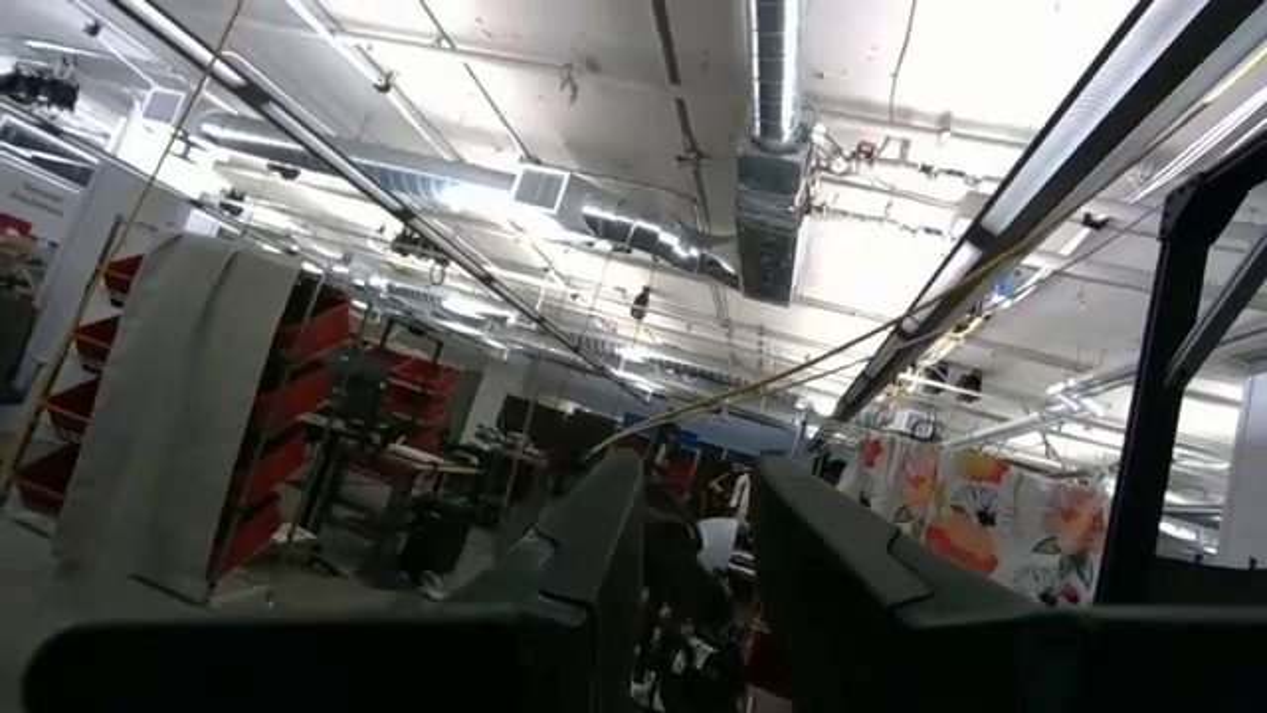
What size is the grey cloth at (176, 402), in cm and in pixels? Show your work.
Actual size ≈ 157.5 cm
Edges: (127, 574), (222, 243)
Size in the image = √((222 - 127)² + (574 - 243)²) = 344 px
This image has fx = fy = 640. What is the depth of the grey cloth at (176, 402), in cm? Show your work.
Distance from the camera = focal length · actual size / size in the image = 640 · 157.5 / 344 = 293.0 cm
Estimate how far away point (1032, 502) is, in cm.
244.8
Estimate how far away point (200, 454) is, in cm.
287.6
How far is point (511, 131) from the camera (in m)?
4.142
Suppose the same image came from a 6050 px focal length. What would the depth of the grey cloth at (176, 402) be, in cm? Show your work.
Distance from the camera = focal length · actual size / size in the image = 6050 · 157.5 / 344 = 2770.0 cm
